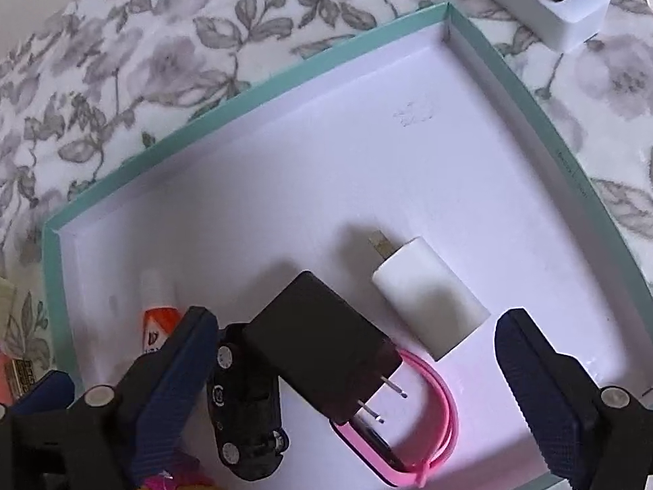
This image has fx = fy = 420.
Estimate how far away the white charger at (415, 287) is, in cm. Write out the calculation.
Physical span ≈ 2.5 cm
Endpoints: (393, 307), (445, 263)
Apparent span = √((445 - 393)² + (307 - 263)²) = 68 px
Depth = focal length × physical span / apparent span = 420 × 2.5 / 68 = 15.4 cm
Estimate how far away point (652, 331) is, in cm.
14.1
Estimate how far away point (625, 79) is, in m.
0.204
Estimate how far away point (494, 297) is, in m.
0.182
